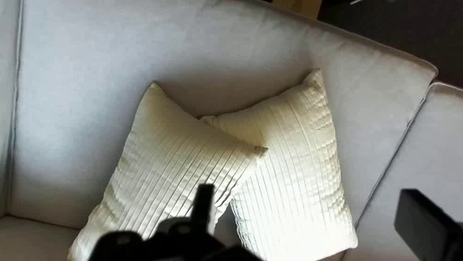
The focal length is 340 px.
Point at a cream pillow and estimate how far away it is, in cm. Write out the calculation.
Pixel: (290, 208)
Edges: (240, 191), (338, 159)
Span in the image = √((338 − 240)² + (191 − 159)²) = 103 px
True span ≈ 22.1 cm
Distance from the camera = focal length × true span / span in the image = 340 × 22.1 / 103 = 73.0 cm
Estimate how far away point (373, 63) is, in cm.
74.0
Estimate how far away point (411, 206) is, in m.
0.148
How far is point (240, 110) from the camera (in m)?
0.748
